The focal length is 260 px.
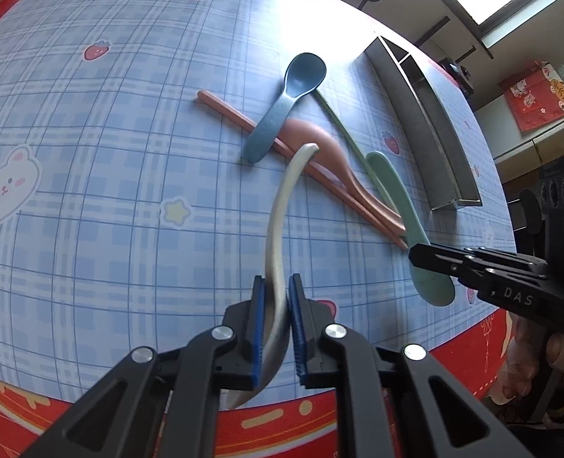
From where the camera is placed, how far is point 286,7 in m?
0.274

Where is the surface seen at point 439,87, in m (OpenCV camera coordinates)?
(0.375, -0.329, 0.451)

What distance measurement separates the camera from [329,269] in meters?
0.185

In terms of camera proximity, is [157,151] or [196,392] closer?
[196,392]

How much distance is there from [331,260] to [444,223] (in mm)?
193

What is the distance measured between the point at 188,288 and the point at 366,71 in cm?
34.7

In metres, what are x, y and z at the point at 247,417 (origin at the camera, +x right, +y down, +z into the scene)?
(-0.021, 0.121, 0.131)

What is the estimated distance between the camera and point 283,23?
255 mm

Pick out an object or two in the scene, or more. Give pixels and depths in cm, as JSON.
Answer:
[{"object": "white spoon", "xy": [279, 212], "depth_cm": 12.9}]

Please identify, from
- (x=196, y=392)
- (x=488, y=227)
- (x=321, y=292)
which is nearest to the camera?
(x=196, y=392)

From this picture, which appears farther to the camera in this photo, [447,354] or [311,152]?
[447,354]

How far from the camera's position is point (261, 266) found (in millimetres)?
163

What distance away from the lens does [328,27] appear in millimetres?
301

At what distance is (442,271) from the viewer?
16.0cm

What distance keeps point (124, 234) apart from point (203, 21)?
0.237m

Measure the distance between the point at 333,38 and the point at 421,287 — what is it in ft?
1.132

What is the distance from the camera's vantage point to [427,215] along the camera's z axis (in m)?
0.262

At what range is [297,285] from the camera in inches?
4.29
